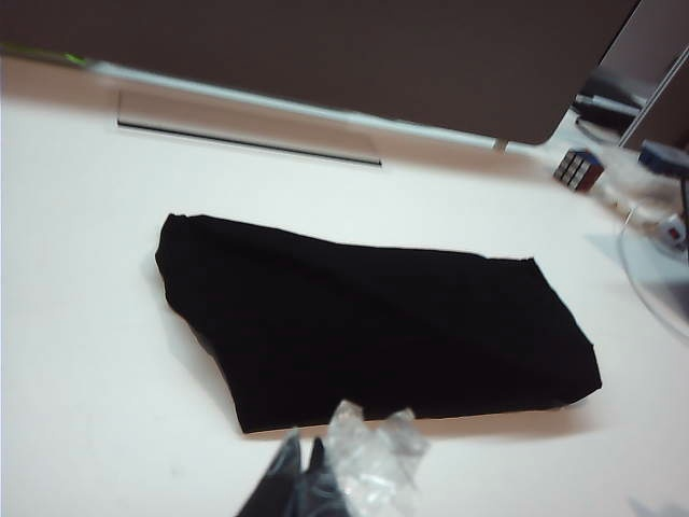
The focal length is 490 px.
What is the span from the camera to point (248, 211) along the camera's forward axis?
562 mm

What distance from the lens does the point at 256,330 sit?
0.419m

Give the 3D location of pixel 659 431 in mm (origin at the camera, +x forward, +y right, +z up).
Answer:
(508, 317, -178)

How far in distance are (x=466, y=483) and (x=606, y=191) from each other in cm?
77.5

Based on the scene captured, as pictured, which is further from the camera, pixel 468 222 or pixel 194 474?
pixel 468 222

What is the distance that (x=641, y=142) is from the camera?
108.8 centimetres

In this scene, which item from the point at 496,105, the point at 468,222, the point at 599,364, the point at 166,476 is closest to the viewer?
the point at 166,476

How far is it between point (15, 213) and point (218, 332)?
22.2 cm

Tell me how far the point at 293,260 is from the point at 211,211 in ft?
0.402

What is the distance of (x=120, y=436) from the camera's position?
328 mm

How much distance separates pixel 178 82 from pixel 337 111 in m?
0.266

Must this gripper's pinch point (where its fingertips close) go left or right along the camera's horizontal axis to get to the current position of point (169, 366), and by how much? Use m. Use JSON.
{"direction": "left", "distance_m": 0.133}

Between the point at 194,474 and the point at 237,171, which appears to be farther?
the point at 237,171

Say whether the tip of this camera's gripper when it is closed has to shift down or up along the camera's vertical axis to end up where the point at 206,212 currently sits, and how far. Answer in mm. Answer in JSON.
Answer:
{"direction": "up", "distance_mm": 89}

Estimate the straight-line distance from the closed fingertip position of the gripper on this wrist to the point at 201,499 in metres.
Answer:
0.263

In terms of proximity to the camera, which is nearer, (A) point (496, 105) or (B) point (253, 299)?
(B) point (253, 299)

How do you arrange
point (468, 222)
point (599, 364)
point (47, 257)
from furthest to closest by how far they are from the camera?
point (468, 222) → point (599, 364) → point (47, 257)

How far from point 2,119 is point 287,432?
0.475m

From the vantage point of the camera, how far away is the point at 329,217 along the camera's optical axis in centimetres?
61.0

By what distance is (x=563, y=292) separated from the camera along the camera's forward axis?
0.657 meters

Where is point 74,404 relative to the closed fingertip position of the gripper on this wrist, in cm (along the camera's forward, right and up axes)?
(23.9, -18.0, -6.0)

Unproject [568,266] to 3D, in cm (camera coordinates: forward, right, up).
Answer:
(71.5, 31.4, -1.0)

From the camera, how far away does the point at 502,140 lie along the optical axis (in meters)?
0.966

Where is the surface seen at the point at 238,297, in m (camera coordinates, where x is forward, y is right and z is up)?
(0.440, -0.104, -0.034)

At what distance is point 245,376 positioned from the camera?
0.381 m

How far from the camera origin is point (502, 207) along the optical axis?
0.792 meters

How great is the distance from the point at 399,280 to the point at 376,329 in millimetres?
99
